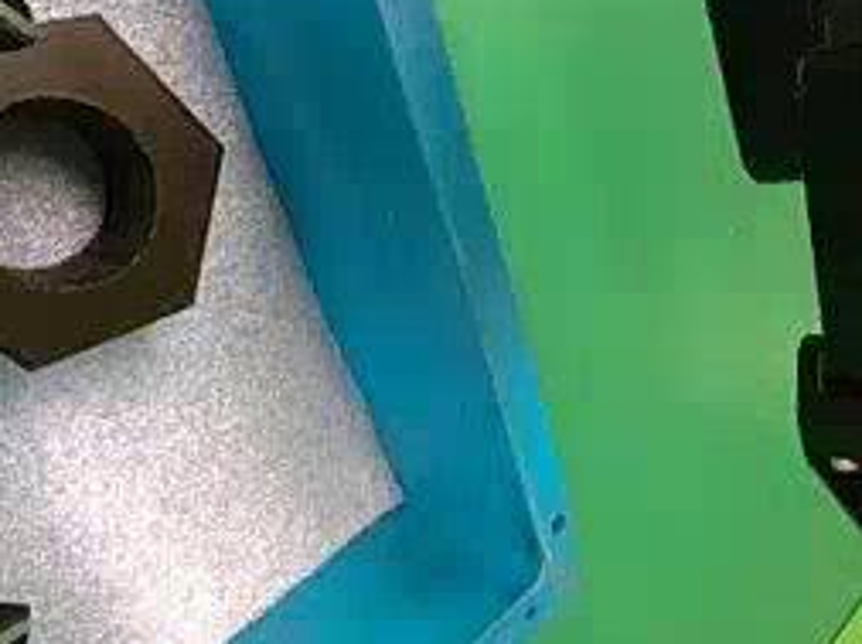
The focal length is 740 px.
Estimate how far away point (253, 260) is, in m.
0.289
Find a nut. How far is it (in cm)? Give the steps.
Location: (56, 311)
Opposite edges: (14, 361), (69, 21)
Span in the image = sqrt((69 - 14)**2 + (361 - 21)**2) = 344 px
True span ~ 9.3 cm
Distance = focal length * true span / span in the image = 740 * 9.3 / 344 = 20.0 cm
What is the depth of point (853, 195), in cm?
11.3
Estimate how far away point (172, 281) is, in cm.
23.0
